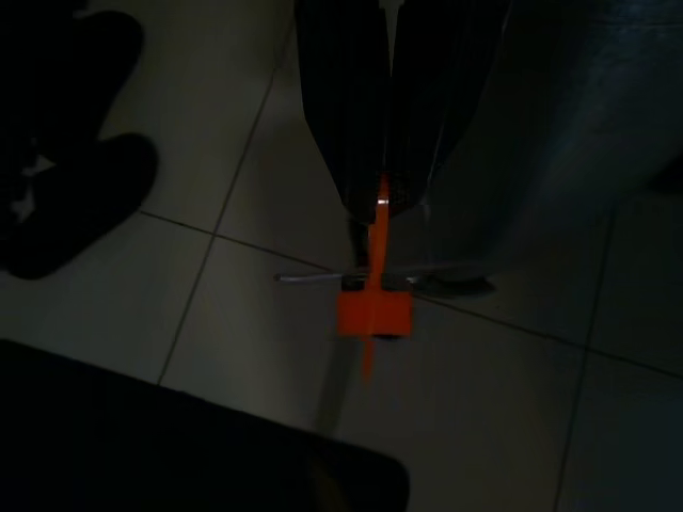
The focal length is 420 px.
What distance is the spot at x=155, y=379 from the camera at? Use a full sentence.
Looking through the camera, the spot at x=155, y=379 is about 0.647 meters away.
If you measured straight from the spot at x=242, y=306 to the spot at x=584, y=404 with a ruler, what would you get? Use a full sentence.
In the real scene, the spot at x=242, y=306 and the spot at x=584, y=404 are separated by 0.553 meters, point to point.
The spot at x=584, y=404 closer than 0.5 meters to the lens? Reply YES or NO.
NO
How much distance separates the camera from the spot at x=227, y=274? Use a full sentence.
In this image, the depth of the spot at x=227, y=274 is roughly 0.669 meters.
